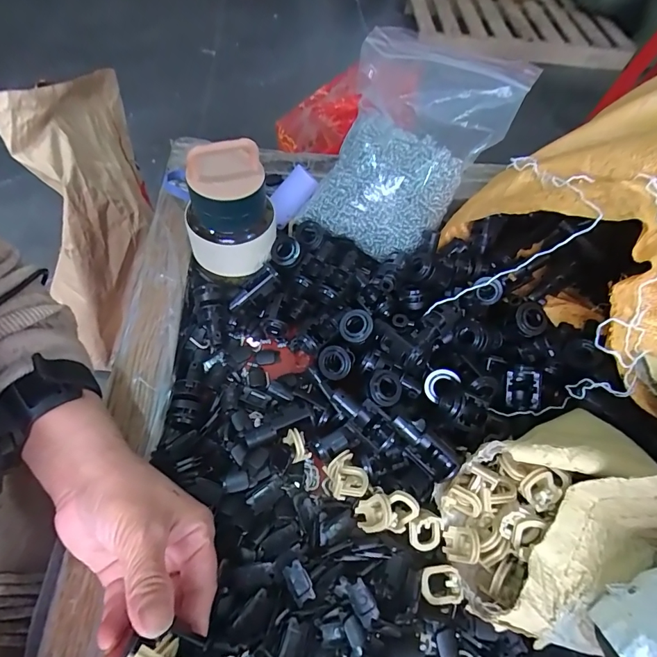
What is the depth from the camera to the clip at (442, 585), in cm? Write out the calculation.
Edges: (421, 590), (463, 590)
Physical size across the view ~ 2.7 cm
Size in the image = 463 - 421 = 42 px
Focal length ~ 400 px
Distance from the camera = focal length * physical size / size in the image = 400 * 2.7 / 42 = 25.7 cm
